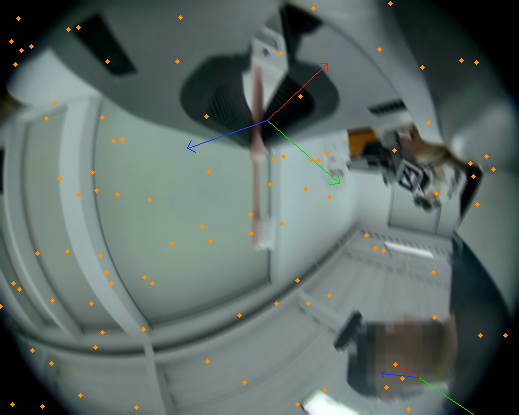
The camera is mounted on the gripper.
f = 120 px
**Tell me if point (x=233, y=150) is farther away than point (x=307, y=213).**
Nope.

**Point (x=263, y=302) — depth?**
1.33 metres.

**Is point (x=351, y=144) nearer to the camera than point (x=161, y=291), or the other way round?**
Point (x=161, y=291).

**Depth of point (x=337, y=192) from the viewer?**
2.14 metres.

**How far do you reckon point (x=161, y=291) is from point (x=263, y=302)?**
1.17 metres.

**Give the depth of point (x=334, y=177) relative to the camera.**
1.65 metres.

